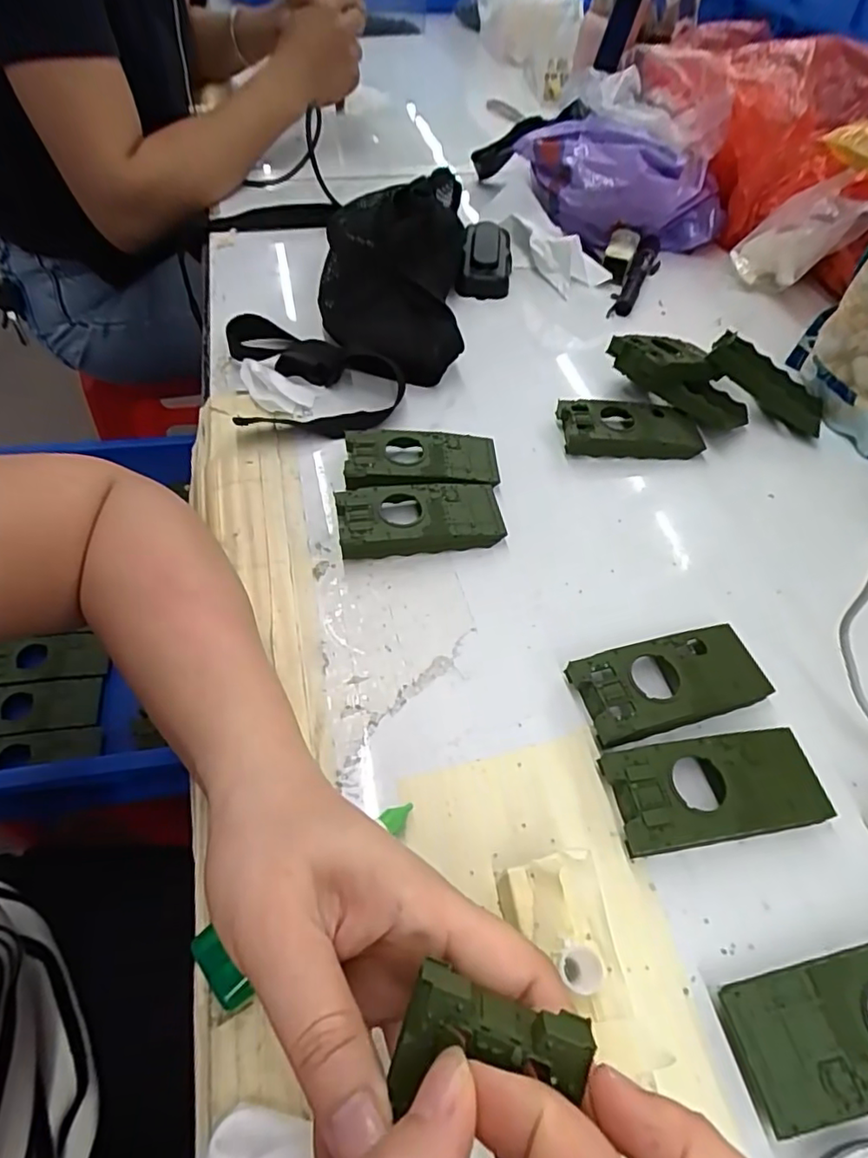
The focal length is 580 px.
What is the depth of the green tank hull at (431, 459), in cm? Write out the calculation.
Endpoints: (345, 460), (497, 458)
Actual size ≈ 10.5 cm
Size in pixels = √((497 - 345)² + (460 - 458)²) = 152 px
Depth = focal length · actual size / size in pixels = 580 · 10.5 / 152 = 40.1 cm
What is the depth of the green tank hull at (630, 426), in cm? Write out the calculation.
Endpoints: (559, 427), (699, 430)
Actual size ≈ 10.5 cm
Size in pixels = √((699 - 559)² + (430 - 427)²) = 140 px
Depth = focal length · actual size / size in pixels = 580 · 10.5 / 140 = 43.5 cm
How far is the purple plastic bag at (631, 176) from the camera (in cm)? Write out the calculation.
Endpoints: (531, 184), (716, 185)
Actual size ≈ 19.6 cm
Size in pixels = √((716 - 531)² + (185 - 184)²) = 185 px
Depth = focal length · actual size / size in pixels = 580 · 19.6 / 185 = 61.4 cm
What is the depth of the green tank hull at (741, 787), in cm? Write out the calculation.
Endpoints: (617, 807), (814, 771)
Actual size ≈ 9.8 cm
Size in pixels = √((814 - 617)² + (807 - 771)²) = 200 px
Depth = focal length · actual size / size in pixels = 580 · 9.8 / 200 = 28.4 cm
